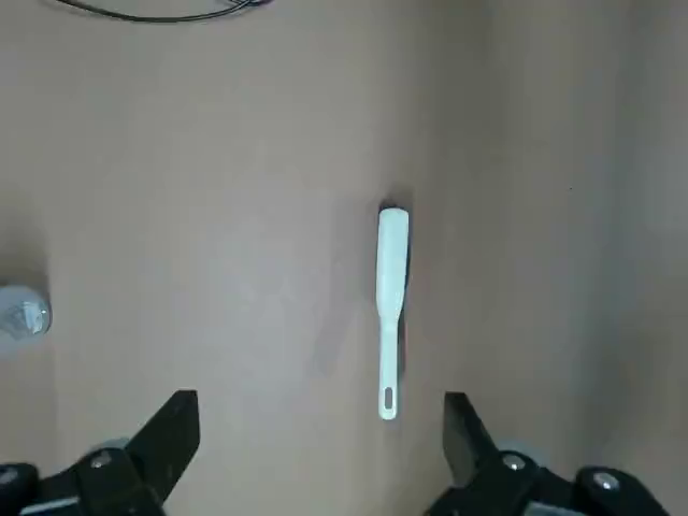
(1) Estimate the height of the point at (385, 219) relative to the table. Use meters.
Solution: 0.055 m
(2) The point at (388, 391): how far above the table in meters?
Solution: 0.083 m
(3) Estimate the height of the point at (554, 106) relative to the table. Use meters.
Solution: 0.000 m
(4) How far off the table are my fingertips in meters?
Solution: 0.450 m
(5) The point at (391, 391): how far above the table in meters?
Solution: 0.083 m
